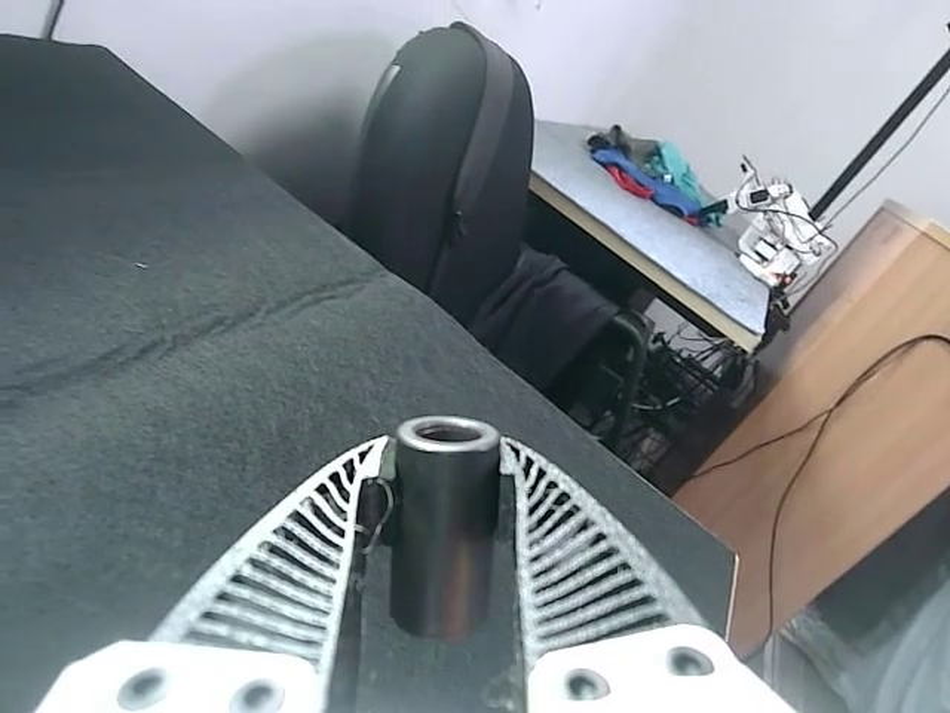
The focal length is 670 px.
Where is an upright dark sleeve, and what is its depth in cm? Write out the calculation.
Pixel: (444, 522)
Edges: (434, 638), (452, 416)
Size in the image = √((452 − 434)² + (638 − 416)²) = 223 px
True size ≈ 4.0 cm
Depth = focal length × true size / size in the image = 670 × 4.0 / 223 = 12.0 cm
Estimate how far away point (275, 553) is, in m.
0.097
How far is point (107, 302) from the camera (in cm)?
31.7
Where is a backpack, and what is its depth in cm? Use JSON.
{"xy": [447, 150], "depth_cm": 60.8}
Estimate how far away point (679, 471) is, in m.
1.106
